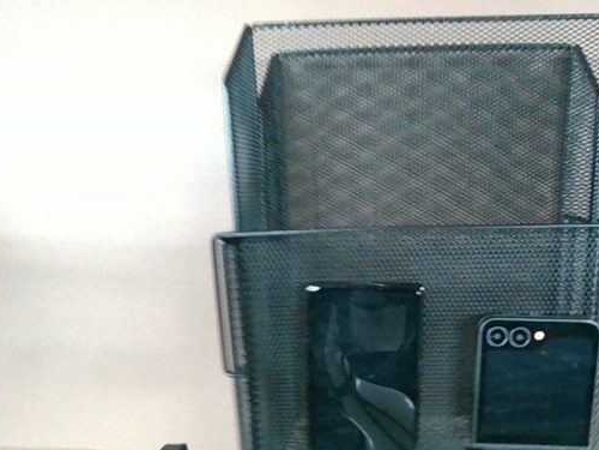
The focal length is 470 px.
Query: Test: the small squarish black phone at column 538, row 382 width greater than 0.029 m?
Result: yep
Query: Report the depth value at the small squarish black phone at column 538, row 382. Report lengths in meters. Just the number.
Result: 0.279
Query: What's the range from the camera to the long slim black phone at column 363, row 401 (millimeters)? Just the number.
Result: 287
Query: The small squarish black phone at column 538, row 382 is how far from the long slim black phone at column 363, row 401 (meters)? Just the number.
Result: 0.107
